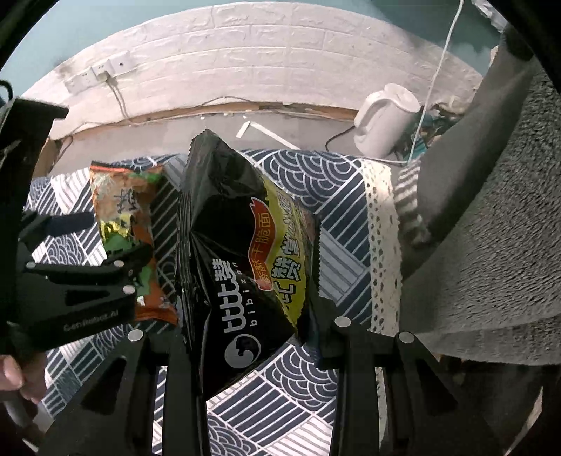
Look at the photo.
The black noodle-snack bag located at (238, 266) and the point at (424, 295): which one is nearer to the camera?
the black noodle-snack bag located at (238, 266)

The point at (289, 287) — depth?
~0.091 m

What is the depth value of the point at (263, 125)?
~0.678 m

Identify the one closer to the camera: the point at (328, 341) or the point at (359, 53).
the point at (328, 341)

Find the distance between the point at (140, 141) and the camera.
~0.657 m

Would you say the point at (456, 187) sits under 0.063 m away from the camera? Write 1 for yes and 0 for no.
0

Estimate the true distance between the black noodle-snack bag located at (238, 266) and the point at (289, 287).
~0.026 m

